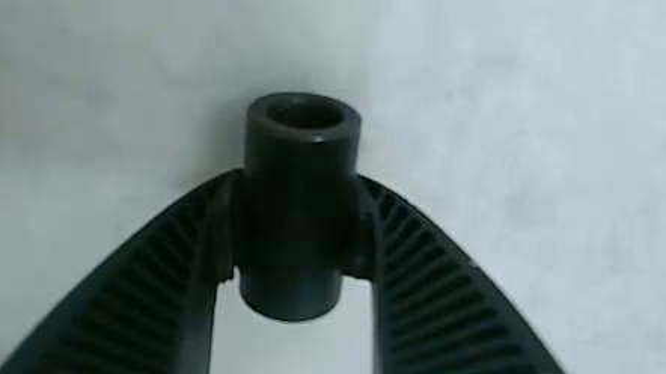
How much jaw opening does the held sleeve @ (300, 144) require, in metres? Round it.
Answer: 0.02 metres
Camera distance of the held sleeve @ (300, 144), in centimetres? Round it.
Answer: 11 centimetres
